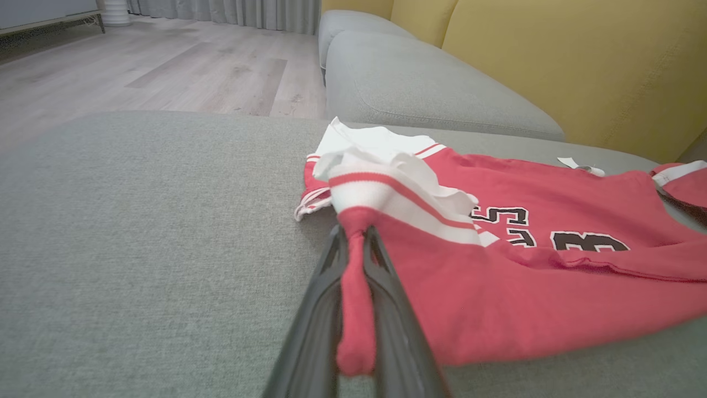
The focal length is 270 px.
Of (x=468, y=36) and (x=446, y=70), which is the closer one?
(x=446, y=70)

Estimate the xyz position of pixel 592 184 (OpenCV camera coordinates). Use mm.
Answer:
(273, -30, 299)

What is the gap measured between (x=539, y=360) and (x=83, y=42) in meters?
2.86

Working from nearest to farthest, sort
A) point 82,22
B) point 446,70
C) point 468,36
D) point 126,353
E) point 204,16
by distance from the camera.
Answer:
point 126,353
point 446,70
point 468,36
point 82,22
point 204,16

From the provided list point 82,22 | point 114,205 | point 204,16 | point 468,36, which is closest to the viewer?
point 114,205

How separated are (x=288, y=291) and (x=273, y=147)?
0.576 ft

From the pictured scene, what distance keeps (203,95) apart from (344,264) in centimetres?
154.3

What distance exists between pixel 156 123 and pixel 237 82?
4.642 ft

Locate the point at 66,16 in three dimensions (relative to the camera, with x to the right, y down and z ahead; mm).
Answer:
(-1902, -1293, 1643)

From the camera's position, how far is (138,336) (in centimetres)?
13.3

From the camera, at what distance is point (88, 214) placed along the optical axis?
187 millimetres

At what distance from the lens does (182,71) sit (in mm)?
1535

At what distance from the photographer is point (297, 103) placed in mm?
1398

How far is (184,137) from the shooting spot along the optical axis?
28.9cm

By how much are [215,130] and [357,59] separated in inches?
26.40

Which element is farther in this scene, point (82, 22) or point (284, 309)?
point (82, 22)

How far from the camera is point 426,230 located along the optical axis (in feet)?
0.42

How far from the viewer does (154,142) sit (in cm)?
27.4

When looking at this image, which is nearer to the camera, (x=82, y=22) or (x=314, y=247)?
(x=314, y=247)

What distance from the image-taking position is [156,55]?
5.634ft

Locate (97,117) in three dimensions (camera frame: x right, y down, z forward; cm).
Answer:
(-31.7, -11.6, 32.1)

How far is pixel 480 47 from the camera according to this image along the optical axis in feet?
3.62

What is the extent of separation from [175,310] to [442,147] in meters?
0.29
